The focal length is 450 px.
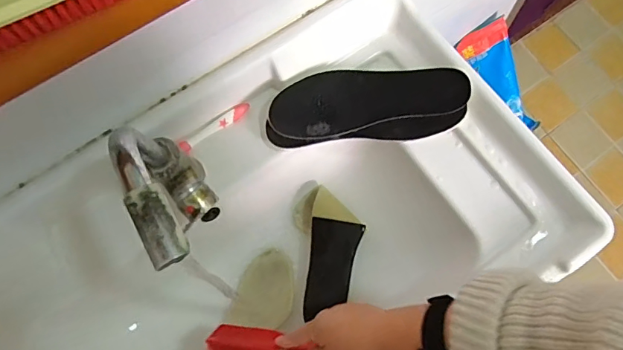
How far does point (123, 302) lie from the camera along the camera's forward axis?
67.3 cm

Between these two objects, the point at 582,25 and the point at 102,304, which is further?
the point at 582,25

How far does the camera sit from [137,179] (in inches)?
15.70

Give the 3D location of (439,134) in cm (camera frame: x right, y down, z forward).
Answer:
(18.7, -6.0, 64.4)

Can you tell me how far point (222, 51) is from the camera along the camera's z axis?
59.5cm

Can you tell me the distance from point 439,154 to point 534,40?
132.7 centimetres

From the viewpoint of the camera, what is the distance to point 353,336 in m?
0.473

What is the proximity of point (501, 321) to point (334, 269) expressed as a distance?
0.371 metres

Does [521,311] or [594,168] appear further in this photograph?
[594,168]

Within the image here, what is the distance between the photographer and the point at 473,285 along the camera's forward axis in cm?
39.8

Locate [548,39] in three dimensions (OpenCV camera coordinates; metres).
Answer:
(0.899, -0.512, 1.612)

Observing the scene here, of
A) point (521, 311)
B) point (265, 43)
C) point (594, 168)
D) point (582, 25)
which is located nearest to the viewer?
point (521, 311)

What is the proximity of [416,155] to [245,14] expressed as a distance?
302mm

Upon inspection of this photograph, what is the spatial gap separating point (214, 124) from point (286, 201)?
0.180m

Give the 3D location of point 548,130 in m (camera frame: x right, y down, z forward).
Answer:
(0.834, -0.157, 1.517)

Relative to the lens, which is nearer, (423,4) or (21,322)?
(21,322)

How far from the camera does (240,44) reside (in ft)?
1.960

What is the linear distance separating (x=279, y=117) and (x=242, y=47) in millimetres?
109

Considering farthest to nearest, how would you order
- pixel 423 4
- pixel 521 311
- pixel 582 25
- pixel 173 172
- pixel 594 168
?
pixel 582 25, pixel 594 168, pixel 423 4, pixel 173 172, pixel 521 311

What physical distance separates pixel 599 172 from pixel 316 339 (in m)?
1.413

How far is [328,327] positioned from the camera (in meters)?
0.492

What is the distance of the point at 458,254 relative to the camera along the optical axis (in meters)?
0.630

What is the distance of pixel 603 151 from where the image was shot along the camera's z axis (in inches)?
58.88
